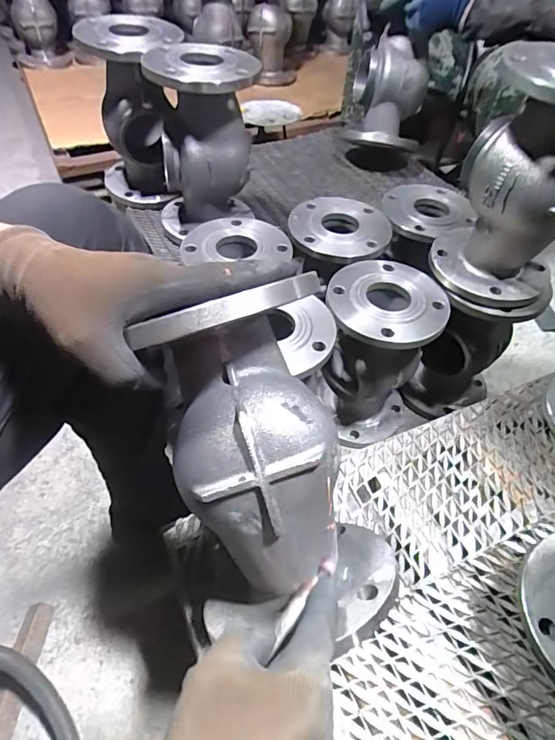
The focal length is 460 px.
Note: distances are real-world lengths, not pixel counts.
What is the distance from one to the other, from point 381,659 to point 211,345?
0.352 meters

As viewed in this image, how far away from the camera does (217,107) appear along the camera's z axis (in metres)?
0.693

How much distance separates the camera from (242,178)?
2.635 feet

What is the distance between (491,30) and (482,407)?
29.90 inches

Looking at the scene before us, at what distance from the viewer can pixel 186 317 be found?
29.1 centimetres

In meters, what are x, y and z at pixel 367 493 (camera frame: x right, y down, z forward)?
(0.109, 0.150, 0.560)

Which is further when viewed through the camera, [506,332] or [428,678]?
[506,332]

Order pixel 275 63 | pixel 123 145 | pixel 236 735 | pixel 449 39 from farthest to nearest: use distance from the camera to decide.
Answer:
pixel 275 63 > pixel 449 39 > pixel 123 145 > pixel 236 735

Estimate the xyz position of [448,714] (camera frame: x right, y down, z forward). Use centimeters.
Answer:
(15.9, 31.9, 42.7)

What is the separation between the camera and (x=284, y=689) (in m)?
0.245

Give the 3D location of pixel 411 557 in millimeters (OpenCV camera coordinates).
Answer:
(150, 210, 517)

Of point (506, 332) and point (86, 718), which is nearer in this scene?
point (86, 718)

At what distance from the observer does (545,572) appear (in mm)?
493

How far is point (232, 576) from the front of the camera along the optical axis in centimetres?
47.3

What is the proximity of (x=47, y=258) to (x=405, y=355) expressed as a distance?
20.96 inches

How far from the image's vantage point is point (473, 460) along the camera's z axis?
0.600 meters

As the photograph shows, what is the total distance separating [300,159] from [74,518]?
3.131 feet

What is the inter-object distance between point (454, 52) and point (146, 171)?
932 millimetres

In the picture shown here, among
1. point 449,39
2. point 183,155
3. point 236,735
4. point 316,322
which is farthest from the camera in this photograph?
point 449,39

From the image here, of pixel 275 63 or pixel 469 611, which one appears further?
pixel 275 63

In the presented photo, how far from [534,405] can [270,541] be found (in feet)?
1.638

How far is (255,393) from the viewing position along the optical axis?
0.336 metres

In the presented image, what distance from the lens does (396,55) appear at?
1.031 meters
